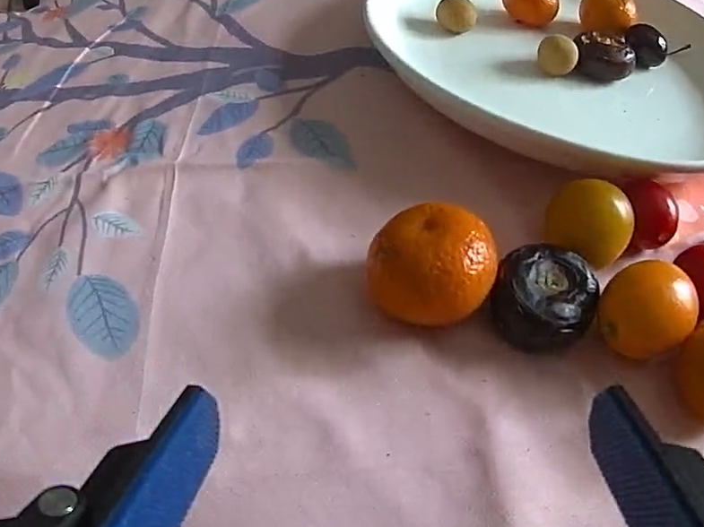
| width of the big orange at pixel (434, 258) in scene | 43 millimetres |
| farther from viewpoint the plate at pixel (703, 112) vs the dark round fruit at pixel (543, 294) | The plate |
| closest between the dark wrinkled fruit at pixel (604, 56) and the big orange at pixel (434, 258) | The big orange |
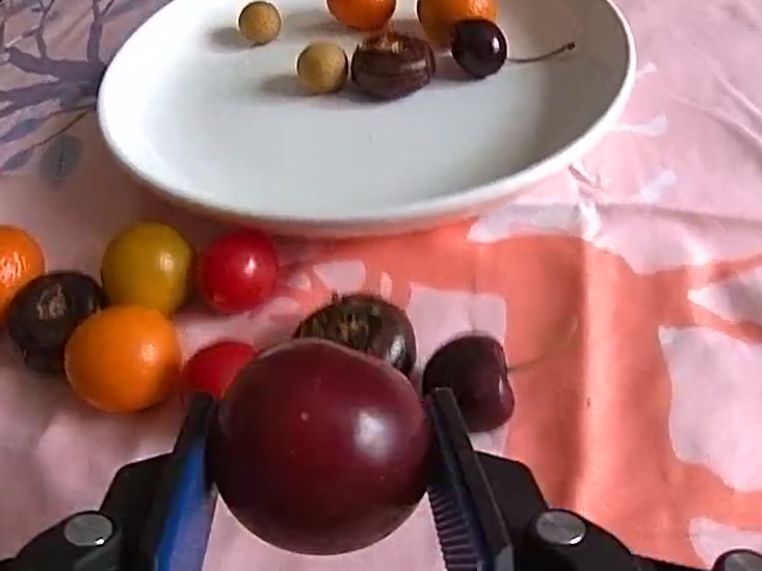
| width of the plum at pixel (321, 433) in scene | 38 millimetres |
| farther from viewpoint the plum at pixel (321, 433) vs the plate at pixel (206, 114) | The plate |
